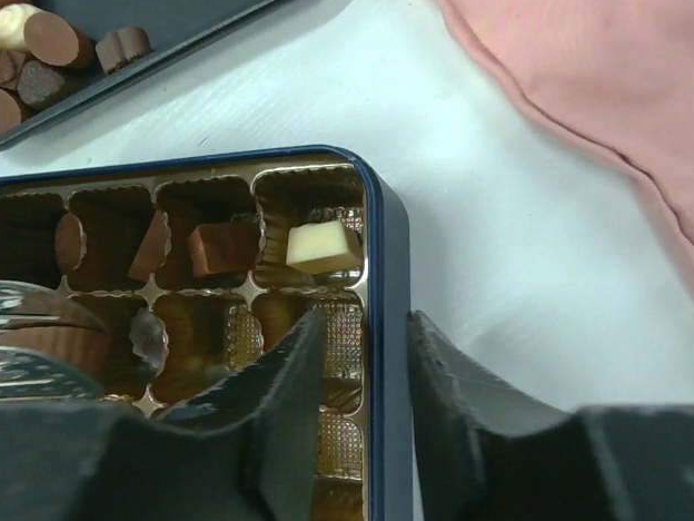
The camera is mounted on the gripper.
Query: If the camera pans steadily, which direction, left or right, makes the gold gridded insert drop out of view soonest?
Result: Right
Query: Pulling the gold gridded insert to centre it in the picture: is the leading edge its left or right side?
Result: Right
